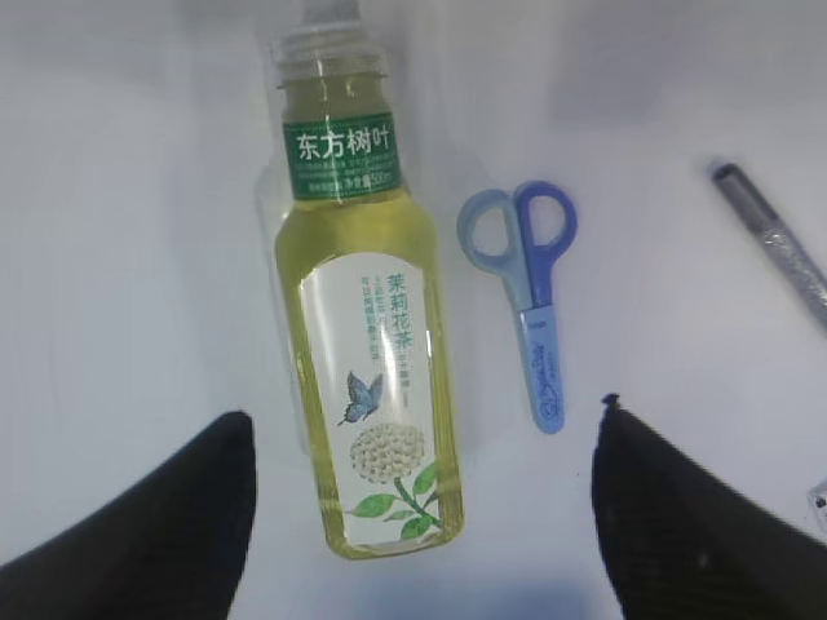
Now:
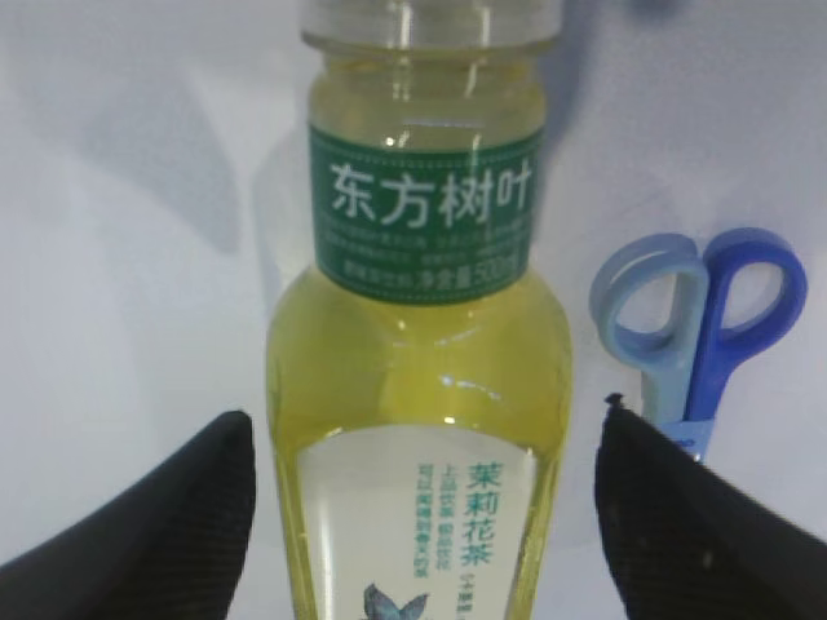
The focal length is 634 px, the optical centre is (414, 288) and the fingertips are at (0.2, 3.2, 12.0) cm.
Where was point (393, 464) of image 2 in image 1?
[347, 280]
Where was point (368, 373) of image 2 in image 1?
[327, 234]
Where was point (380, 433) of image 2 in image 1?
[338, 261]
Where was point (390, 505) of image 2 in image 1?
[350, 309]
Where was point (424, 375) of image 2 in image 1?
[355, 230]
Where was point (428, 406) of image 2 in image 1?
[360, 244]
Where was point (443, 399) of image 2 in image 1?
[367, 240]
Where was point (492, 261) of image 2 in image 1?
[379, 173]
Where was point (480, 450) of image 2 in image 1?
[391, 266]
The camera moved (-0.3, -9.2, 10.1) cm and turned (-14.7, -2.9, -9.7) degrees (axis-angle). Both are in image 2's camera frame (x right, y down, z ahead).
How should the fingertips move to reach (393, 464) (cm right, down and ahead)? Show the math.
In image 1: (347, 280)
Lens distortion: small
Corrected for the turn = (347, 280) rotated by (14.7, 2.9, 9.7) degrees = (394, 105)
Parallax in y = 105 − 464 = -359 px
Pixels from centre = 105 − 288 = -183 px
Depth = (focal length × move down − pixels from centre × move ahead) / parallax = (634 × (-9.2) − (-183) × 10.1) / (-359) = (-5832.8 − (-1848.3)) / (-359) = -3984.5 / (-359) = 11.1 cm
Right of the camera = (x − centre x) × depth / focal length = (393 − 414) × 11.1 / 634 = -0.4 cm
Down from the camera = (y − centre y) × depth / focal length = (464 − 288) × 11.1 / 634 = 3.1 cm
Offset = (right, down, depth) − fingertips = (-0.4, 3.1, 11.1) − (0.2, 3.2, 12.0) = (-0.6, -0.1, -0.9) cm
Is that point where the fingertips would close? yes
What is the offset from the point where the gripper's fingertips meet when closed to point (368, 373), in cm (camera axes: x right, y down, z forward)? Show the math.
In image 1: (327, 234)
Lens distortion: small
Corrected for the turn = (327, 234) rotated by (14.7, 2.9, 9.7) degrees = (380, 52)
Parallax in y = 52 − 373 = -321 px
Pixels from centre = 52 − 288 = -236 px
Depth = (focal length × move down − pixels from centre × move ahead) / parallax = (634 × (-9.2) − (-236) × 10.1) / (-321) = (-5832.8 − (-2383.6)) / (-321) = -3449.2 / (-321) = 10.7 cm
Right of the camera = (x − centre x) × depth / focal length = (368 − 414) × 10.7 / 634 = -0.8 cm
Down from the camera = (y − centre y) × depth / focal length = (373 − 288) × 10.7 / 634 = 1.4 cm
Offset = (right, down, depth) − fingertips = (-0.8, 1.4, 10.7) − (0.2, 3.2, 12.0) = (-1.0, -1.8, -1.3) cm
Is that point where the fingertips would close? no
